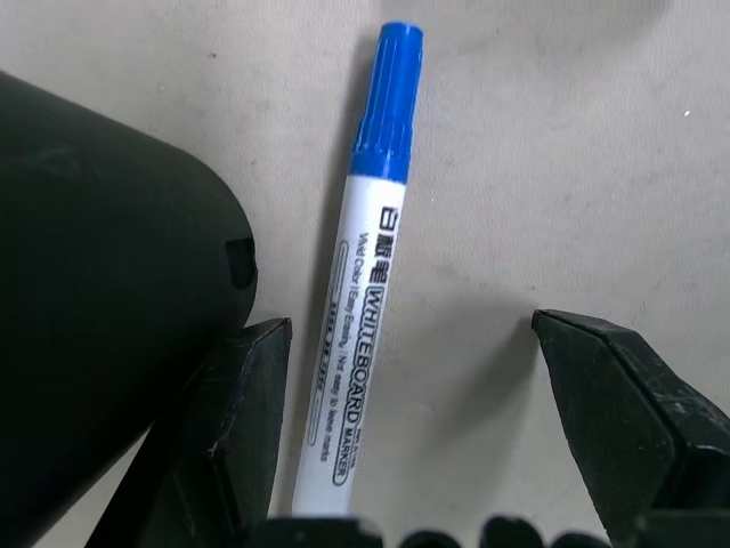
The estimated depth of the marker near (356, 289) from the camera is 9.7 centimeters.
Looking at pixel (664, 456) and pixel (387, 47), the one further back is pixel (387, 47).
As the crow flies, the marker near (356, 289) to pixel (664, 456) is 6.0 centimeters.
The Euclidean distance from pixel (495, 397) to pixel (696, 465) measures 5.4 centimeters.
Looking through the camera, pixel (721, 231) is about 10.1 centimeters away.
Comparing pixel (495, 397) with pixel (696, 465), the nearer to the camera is pixel (696, 465).
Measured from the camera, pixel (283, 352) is 10.4 centimeters away.
